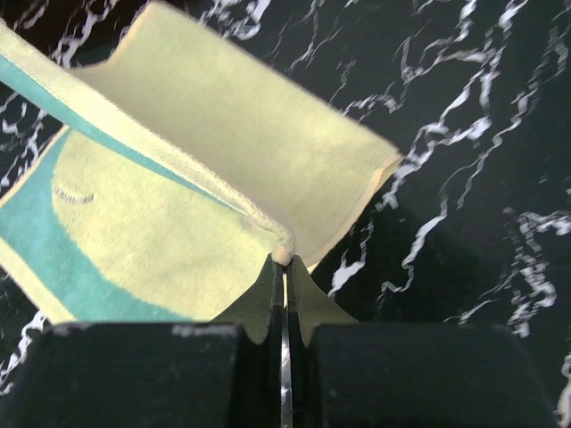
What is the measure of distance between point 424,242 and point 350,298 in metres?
0.072

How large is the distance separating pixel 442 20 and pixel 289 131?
169mm

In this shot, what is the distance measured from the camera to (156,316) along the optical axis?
0.269 meters

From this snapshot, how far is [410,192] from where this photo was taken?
0.277 metres

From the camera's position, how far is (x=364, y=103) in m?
0.293

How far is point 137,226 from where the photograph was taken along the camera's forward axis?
284 millimetres

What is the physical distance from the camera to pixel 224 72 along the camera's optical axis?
0.993 ft

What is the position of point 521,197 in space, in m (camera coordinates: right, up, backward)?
(0.182, 0.016, -0.271)

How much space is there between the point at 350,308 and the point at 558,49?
0.278 meters

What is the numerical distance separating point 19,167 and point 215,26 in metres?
0.214

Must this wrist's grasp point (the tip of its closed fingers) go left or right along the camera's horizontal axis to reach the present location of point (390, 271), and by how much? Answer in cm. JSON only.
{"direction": "right", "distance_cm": 7.9}

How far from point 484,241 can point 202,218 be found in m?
0.222

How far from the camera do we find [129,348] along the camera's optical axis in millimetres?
33

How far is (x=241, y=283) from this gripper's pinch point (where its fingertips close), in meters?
0.129

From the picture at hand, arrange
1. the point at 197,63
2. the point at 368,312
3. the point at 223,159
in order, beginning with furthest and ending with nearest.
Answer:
1. the point at 197,63
2. the point at 223,159
3. the point at 368,312

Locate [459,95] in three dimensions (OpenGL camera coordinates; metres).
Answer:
(0.142, 0.102, -0.289)

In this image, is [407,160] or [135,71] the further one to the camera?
[135,71]

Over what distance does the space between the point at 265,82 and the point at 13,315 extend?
0.925 ft

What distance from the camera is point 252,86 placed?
0.299 meters

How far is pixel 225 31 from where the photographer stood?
313mm

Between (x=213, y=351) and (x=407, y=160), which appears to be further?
(x=407, y=160)

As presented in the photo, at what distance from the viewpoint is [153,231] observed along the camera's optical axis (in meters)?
0.282

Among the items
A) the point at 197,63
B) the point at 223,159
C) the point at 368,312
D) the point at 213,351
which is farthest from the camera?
the point at 197,63

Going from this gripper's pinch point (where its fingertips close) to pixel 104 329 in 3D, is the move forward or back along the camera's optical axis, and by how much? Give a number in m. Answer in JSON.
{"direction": "back", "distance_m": 0.115}

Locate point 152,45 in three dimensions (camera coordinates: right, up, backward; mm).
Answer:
(-123, 155, -312)

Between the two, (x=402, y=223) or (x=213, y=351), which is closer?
(x=213, y=351)

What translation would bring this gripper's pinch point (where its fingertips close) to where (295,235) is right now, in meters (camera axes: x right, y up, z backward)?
(0.007, 0.006, -0.119)
